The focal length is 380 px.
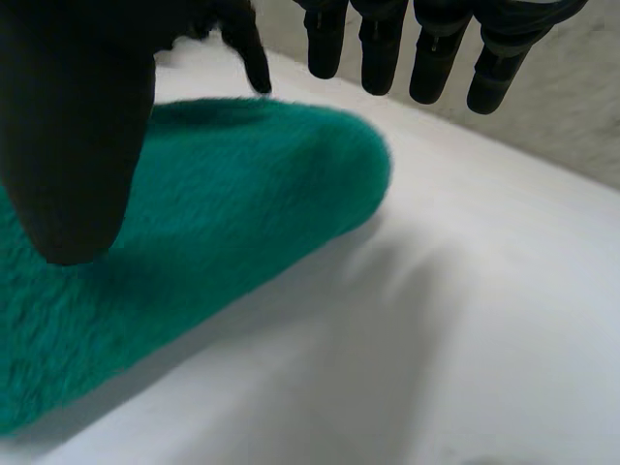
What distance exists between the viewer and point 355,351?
0.17 meters

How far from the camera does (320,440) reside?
0.13 meters

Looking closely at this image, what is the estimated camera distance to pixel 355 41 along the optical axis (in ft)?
2.18

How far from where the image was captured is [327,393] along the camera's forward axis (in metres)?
0.14

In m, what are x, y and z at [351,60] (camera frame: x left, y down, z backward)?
(-0.080, -0.302, -0.681)

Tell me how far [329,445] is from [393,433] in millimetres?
25

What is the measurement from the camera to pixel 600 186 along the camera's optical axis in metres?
0.50

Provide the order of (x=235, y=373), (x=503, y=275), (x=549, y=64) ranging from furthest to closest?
(x=549, y=64) > (x=503, y=275) > (x=235, y=373)

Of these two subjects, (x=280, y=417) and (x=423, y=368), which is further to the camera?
(x=423, y=368)

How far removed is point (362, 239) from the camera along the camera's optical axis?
24.0 cm

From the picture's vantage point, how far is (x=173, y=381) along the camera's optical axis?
0.452 ft

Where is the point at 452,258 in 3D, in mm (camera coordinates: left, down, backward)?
(-95, 19, -246)

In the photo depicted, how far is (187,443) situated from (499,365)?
14.0cm

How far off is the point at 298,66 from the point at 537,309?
0.62m

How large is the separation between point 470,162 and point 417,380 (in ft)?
1.11

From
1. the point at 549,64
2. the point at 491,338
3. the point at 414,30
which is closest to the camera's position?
the point at 491,338

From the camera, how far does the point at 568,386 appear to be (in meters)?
0.18

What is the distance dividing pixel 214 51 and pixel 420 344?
61.9 centimetres

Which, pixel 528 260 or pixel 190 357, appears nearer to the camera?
pixel 190 357

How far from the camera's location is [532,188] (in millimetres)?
410

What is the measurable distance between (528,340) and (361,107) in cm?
41.9

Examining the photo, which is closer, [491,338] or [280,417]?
[280,417]

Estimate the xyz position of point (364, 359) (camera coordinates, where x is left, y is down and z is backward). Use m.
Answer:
(-0.025, 0.056, -0.162)
